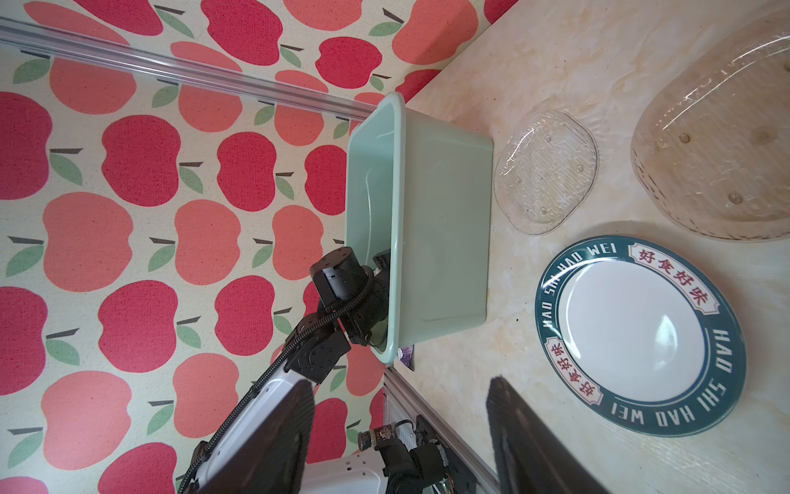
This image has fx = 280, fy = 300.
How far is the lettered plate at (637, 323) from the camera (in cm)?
27.8
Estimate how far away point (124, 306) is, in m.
0.58
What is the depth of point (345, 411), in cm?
81.5
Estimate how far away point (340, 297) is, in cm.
38.9
